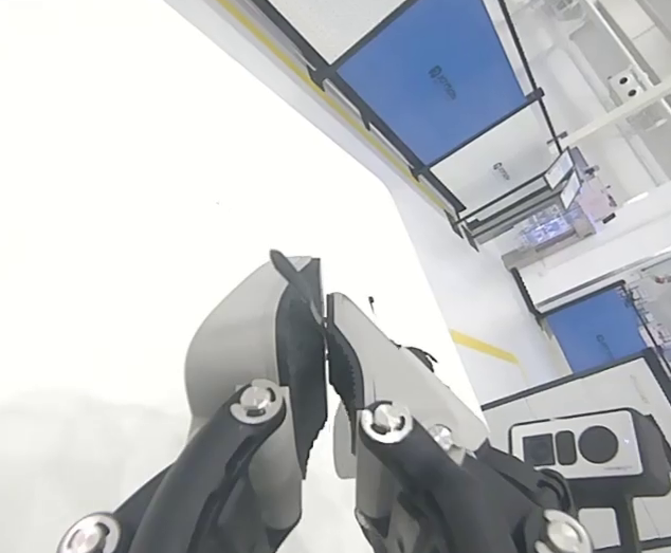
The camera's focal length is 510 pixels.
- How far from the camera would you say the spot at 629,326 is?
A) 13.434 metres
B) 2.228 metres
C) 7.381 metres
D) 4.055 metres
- D
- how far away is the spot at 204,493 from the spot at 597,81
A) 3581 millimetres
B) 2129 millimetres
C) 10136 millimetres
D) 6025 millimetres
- D
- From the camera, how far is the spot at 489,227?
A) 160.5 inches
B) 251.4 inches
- A
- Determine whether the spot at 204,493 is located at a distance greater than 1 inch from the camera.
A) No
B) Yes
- B
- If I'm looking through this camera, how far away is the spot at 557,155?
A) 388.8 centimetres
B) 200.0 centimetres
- A
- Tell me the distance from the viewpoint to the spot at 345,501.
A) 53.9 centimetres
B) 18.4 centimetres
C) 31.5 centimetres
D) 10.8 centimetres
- C
